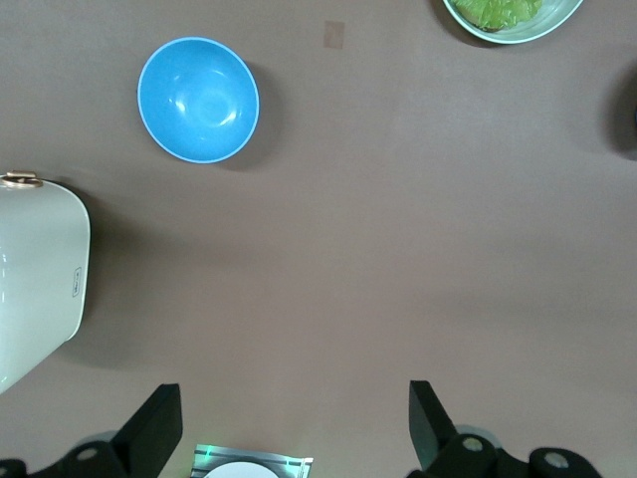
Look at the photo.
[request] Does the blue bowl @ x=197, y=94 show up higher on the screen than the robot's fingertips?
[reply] Yes
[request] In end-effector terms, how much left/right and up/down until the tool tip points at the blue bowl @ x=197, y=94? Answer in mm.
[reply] Left: 141mm and up: 216mm
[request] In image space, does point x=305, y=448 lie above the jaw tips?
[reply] No
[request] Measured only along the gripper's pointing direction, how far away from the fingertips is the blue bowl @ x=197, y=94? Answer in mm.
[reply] 323mm
